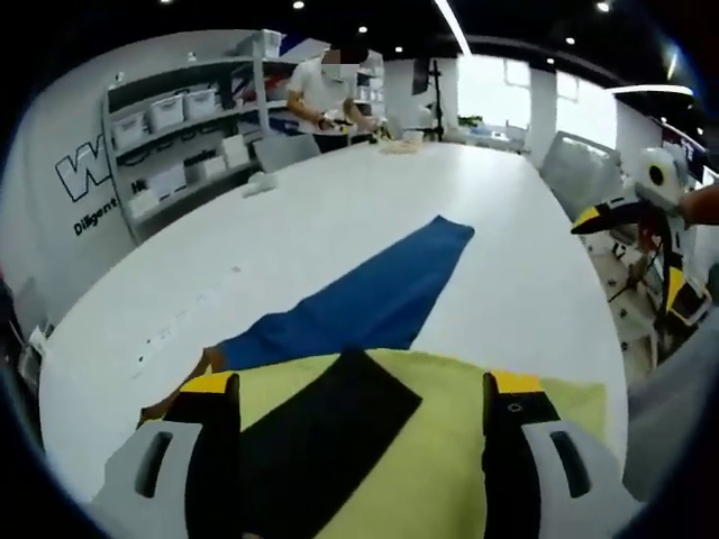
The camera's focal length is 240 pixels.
| the person at x=327, y=96 observed depth | 46.9 in. |
| depth to the black panel at x=327, y=438 | 6.2 in. |
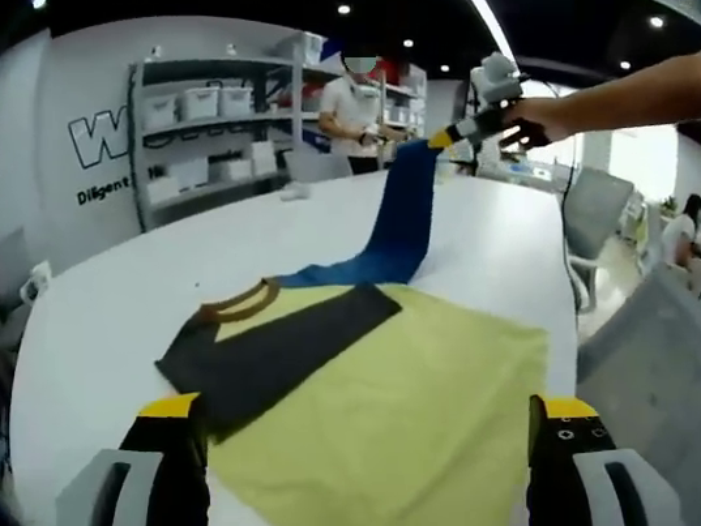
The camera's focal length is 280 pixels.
| the shirt at x=392, y=419 observed depth | 8.8 in. |
| depth to pixel x=518, y=385 | 9.4 in. |
